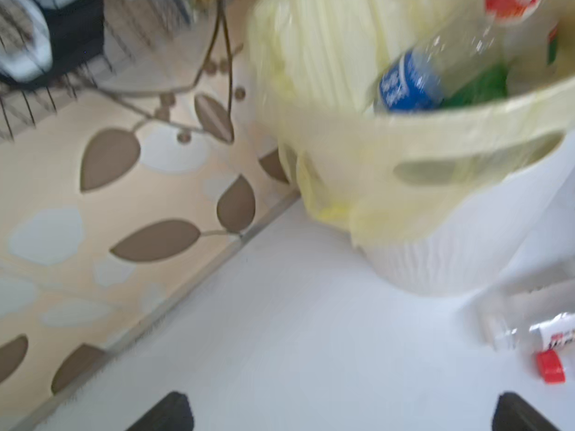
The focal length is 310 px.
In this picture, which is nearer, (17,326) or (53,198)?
(53,198)

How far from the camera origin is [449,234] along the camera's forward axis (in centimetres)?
21.6

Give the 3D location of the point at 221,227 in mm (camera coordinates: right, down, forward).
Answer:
(-103, 21, 543)

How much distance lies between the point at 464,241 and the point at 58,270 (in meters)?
0.48

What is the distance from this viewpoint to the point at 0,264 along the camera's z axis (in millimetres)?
411

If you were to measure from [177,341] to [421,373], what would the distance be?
0.36m

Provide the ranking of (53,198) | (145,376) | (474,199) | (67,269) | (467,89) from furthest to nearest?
(145,376)
(67,269)
(53,198)
(467,89)
(474,199)

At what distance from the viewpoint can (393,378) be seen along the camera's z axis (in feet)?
1.12

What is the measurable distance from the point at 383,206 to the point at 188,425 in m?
0.15

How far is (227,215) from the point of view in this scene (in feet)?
1.75

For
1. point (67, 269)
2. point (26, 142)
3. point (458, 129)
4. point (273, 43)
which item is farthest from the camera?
point (67, 269)

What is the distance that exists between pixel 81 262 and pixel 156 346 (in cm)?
15.5

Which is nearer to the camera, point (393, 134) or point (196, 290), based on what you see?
point (393, 134)

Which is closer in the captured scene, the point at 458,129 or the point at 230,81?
the point at 458,129

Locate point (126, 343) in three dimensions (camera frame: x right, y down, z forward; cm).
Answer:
(-25.1, 19.4, 54.1)

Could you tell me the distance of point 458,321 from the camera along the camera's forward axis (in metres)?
0.34

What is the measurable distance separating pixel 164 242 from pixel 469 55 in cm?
46.2

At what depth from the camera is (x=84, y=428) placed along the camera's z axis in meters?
0.49

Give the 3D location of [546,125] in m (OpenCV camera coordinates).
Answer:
(0.118, -0.039, 0.124)

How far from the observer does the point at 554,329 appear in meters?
0.25

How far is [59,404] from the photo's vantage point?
1.738ft

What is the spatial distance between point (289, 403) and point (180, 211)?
0.960ft

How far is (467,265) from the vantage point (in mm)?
268
